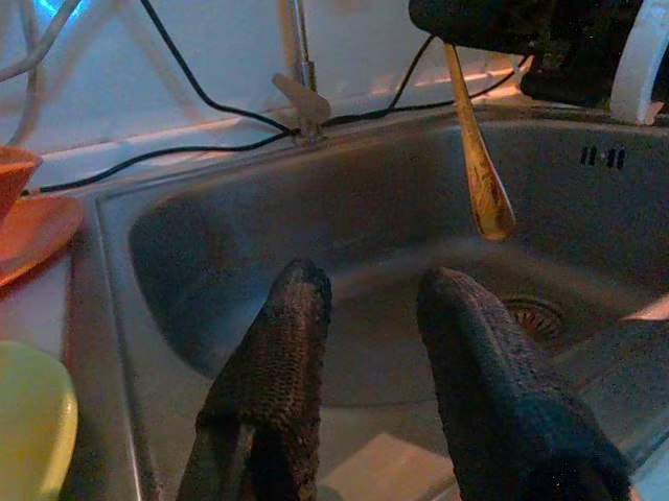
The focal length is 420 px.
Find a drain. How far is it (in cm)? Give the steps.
Pixel: (537, 315)
Edges: (521, 296), (562, 342)
Size in the image = sqrt((562 - 521)^2 + (342 - 296)^2) = 62 px
Physical size: about 7.1 cm
Distance = focal length * physical size / size in the image = 420 * 7.1 / 62 = 48.1 cm
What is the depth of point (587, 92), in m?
0.155
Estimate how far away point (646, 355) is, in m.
0.148
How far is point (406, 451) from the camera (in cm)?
11.8
